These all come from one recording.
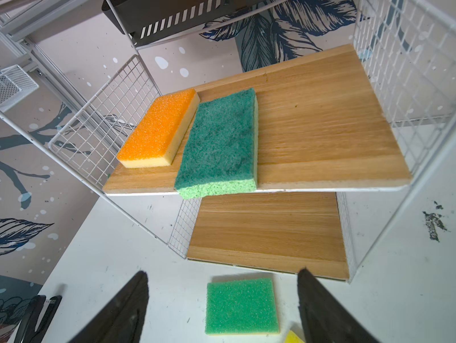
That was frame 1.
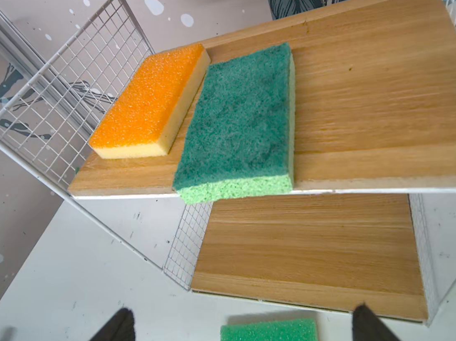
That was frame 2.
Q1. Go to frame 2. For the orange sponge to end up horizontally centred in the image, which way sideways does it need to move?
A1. Right.

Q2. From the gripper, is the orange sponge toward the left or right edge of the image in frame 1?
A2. Left.

